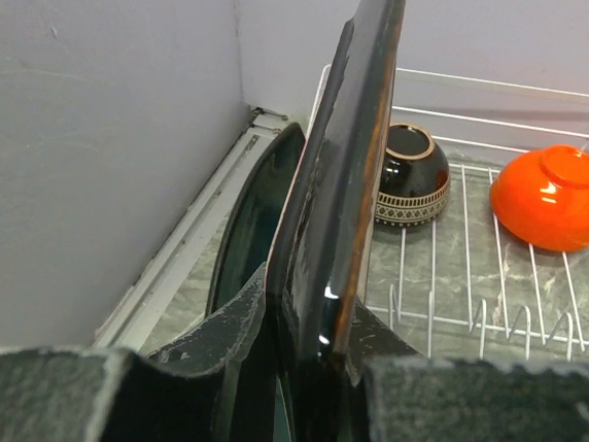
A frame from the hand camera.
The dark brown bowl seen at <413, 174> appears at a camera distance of 394 mm.
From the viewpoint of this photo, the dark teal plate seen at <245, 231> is 203 mm away.
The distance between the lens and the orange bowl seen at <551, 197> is 379 mm.
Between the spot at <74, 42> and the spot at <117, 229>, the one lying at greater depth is the spot at <117, 229>.
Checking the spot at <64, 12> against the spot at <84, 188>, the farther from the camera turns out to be the spot at <84, 188>.
